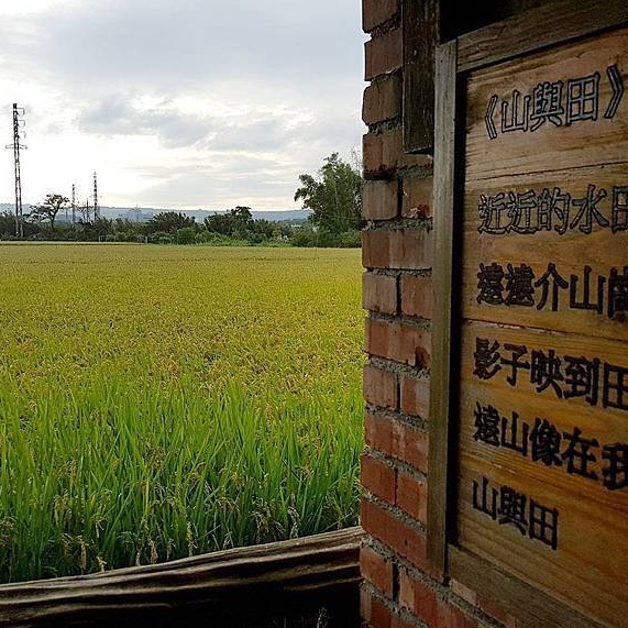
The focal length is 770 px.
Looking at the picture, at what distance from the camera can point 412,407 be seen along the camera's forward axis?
1.29 metres

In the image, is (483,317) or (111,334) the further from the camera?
(111,334)

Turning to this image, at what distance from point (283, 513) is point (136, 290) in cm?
487

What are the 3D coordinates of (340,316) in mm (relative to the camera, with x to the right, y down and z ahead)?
(159, 13, 4629)

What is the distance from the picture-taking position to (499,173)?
3.22 ft

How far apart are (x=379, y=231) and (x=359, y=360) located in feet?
6.47

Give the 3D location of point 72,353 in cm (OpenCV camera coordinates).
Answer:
(-112, 18, 355)

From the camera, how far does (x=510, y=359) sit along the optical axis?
3.24 feet

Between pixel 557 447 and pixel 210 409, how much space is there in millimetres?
1725

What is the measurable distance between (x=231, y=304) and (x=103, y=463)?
3.34 metres

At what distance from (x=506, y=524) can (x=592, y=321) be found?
1.04 ft

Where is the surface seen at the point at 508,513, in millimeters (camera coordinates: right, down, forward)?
(258, 263, 1017)

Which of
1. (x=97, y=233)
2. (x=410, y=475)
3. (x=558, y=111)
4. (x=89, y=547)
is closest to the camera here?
(x=558, y=111)

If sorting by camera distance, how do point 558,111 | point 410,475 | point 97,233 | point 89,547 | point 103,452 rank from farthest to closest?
point 97,233 > point 103,452 > point 89,547 > point 410,475 > point 558,111

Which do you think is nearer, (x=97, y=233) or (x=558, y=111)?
(x=558, y=111)

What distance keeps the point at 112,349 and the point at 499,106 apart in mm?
2976

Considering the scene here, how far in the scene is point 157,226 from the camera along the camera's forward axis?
20.5 meters

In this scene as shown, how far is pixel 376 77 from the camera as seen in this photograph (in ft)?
4.42

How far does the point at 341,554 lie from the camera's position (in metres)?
1.69

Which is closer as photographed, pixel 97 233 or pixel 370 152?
pixel 370 152

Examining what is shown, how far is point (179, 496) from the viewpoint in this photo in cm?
193

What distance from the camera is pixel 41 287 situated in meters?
6.85

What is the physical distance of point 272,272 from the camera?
874 centimetres
